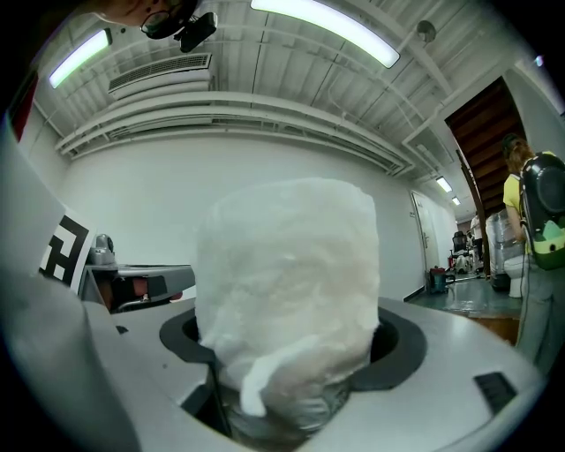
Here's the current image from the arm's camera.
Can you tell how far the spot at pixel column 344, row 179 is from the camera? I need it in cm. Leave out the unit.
170
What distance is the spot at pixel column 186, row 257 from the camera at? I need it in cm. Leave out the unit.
103
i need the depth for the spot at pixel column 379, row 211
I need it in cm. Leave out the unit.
178
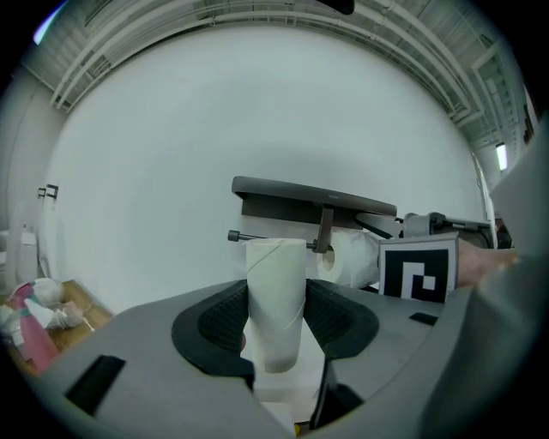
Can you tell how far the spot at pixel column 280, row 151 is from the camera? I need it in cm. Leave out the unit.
27
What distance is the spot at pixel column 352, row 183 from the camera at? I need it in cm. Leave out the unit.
28
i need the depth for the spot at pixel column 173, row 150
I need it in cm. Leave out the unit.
26
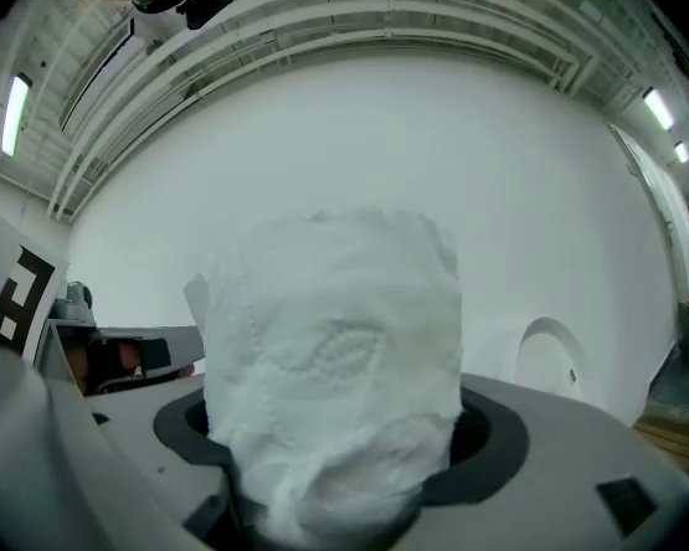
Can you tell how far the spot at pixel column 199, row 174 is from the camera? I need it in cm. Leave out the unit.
64
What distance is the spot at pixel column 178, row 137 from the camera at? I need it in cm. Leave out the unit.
81
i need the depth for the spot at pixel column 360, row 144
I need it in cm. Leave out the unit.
58
